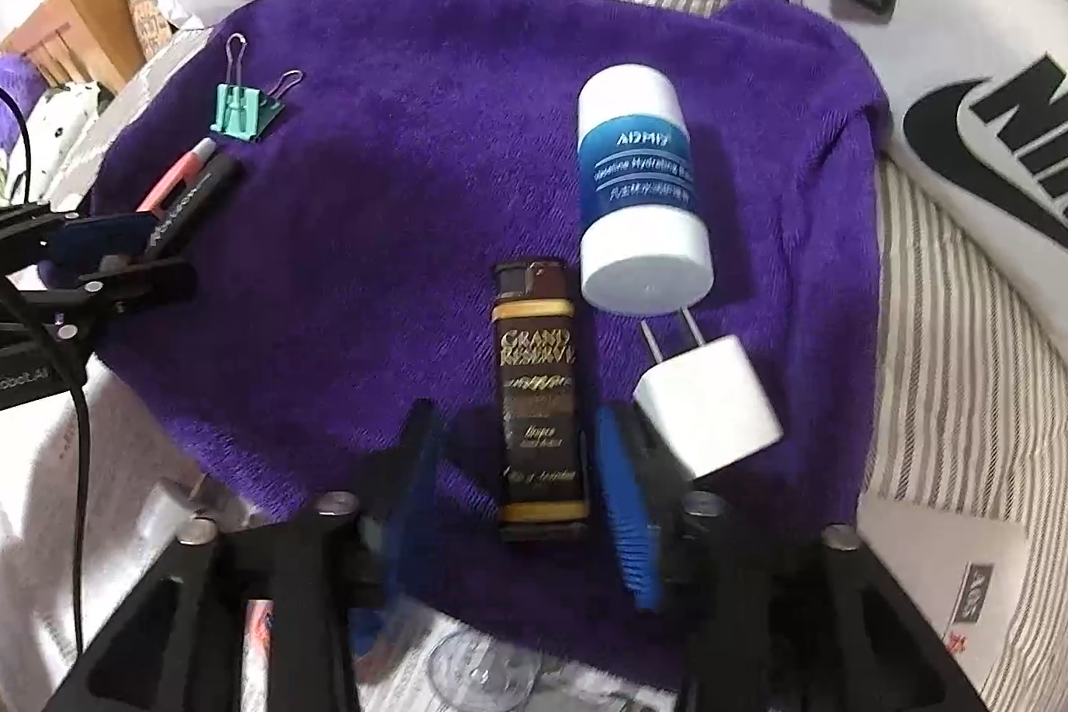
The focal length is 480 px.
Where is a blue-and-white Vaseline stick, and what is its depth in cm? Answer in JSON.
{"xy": [646, 262], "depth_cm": 11.3}
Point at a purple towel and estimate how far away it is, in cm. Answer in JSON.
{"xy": [422, 154], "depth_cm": 18.1}
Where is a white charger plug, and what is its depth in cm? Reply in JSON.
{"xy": [702, 399], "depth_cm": 10.2}
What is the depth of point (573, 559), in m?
0.110
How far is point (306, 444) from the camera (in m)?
0.132
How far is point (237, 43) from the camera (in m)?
0.222
